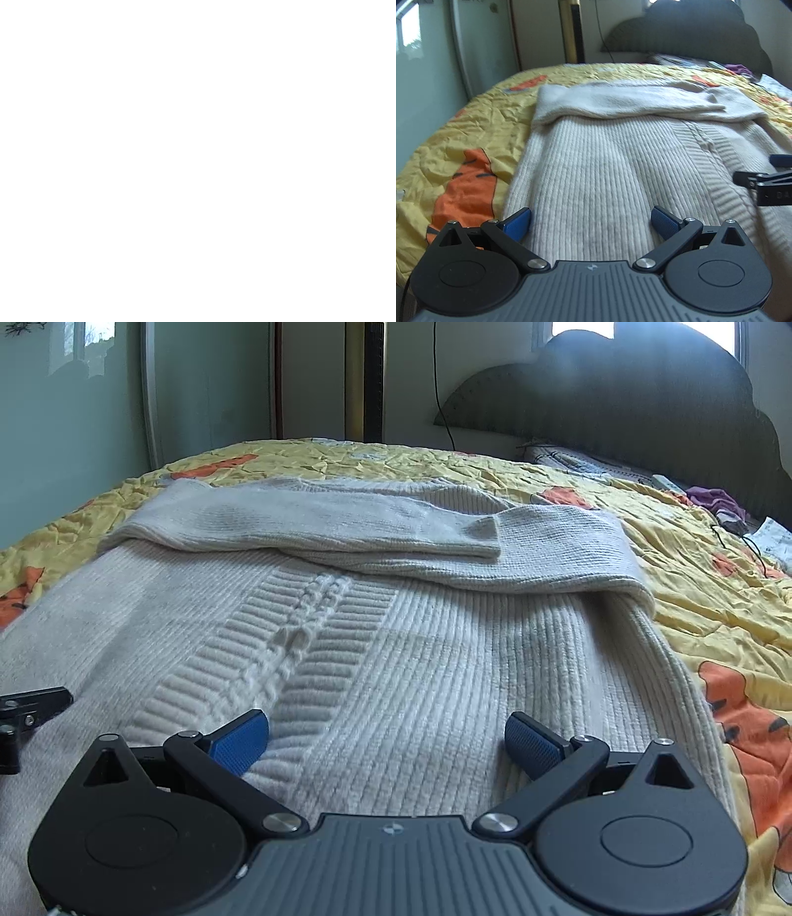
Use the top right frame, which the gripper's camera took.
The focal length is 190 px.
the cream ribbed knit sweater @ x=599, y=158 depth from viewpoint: 20cm
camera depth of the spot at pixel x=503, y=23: 102cm
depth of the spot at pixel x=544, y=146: 22cm
